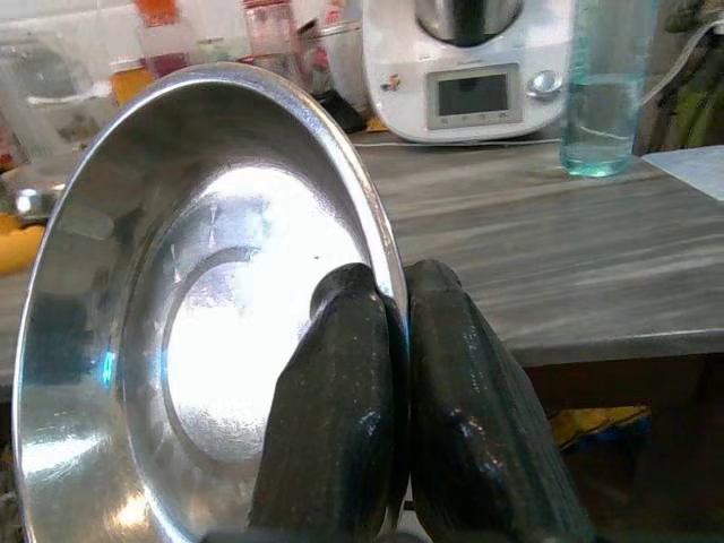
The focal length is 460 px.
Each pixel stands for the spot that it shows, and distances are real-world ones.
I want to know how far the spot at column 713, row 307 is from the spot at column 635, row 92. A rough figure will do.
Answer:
Roughly 254 millimeters in a straight line.
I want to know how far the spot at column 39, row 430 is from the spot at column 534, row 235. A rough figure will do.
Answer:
Roughly 343 millimeters in a straight line.
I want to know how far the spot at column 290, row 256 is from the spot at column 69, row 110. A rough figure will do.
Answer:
Roughly 864 millimeters in a straight line.
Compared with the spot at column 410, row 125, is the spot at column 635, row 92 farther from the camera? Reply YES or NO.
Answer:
NO
